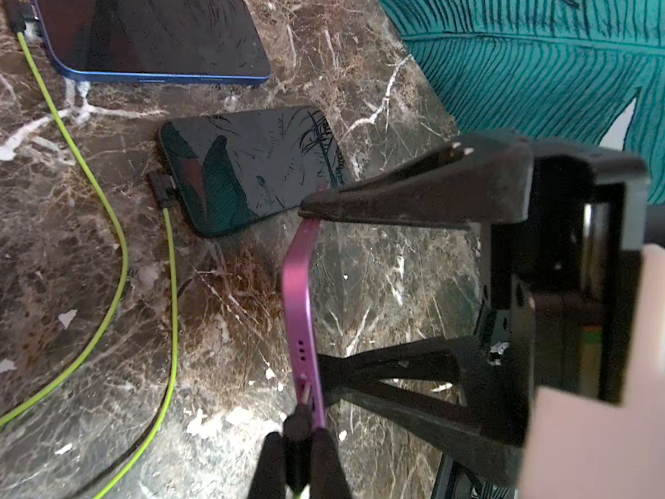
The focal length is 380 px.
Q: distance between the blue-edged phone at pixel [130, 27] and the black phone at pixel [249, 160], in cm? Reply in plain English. The direct distance between the blue-edged phone at pixel [130, 27] and the black phone at pixel [249, 160] works out to 10.1 centimeters.
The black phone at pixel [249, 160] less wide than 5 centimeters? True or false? False.
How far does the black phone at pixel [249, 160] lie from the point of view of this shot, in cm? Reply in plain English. In camera coordinates, the black phone at pixel [249, 160] has a depth of 25.6 centimeters.
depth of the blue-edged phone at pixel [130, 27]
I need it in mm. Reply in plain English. From where the picture was taken, the blue-edged phone at pixel [130, 27] is about 227 millimeters away.
